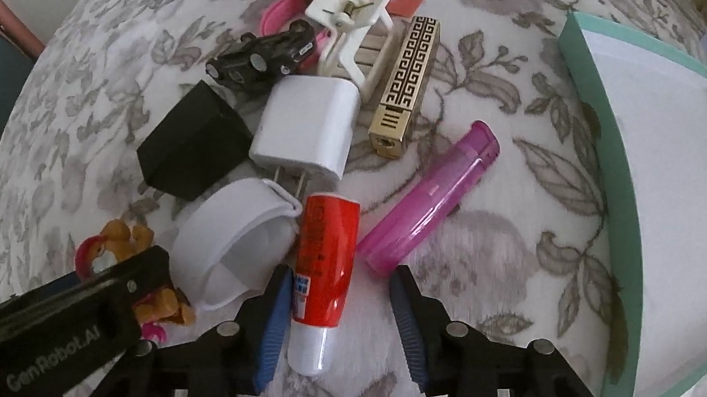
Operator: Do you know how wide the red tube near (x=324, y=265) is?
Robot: Around 22 mm.
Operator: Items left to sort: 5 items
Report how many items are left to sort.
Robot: There are 5 items left to sort.
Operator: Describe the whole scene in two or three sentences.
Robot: A black gripper is reaching over a table covered with a floral cloth, with its jaws on either side of a small red and white tube. Around the tube are a white plug adapter, a pinkish-purple cylinder, a black block, a white cap-like piece, a toy car, a gold patterned item and a small brown figure. On the right is part of a tray or box with a white inside and a teal rim.
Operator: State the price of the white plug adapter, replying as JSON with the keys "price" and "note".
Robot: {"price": null, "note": "The price can't be told from the photo."}
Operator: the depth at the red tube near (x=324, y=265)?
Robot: Around 108 mm.
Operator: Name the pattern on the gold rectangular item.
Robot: A black Greek key-like pattern
